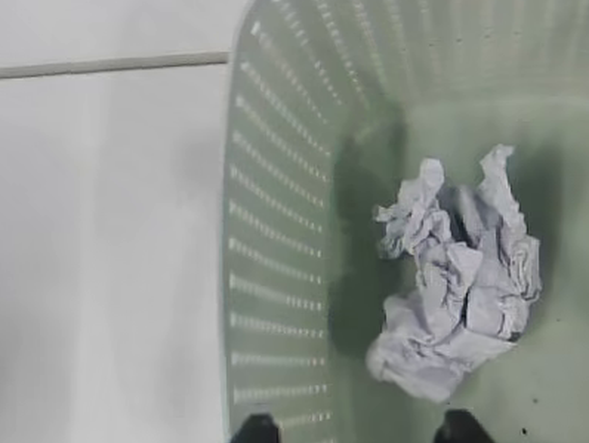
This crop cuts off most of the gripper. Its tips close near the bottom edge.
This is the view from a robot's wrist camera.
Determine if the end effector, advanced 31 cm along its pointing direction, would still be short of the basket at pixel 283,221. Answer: No.
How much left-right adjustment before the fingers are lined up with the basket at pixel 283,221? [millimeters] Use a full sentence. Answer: The sideways correction needed to align the end effector with the basket at pixel 283,221 is 21 mm left.
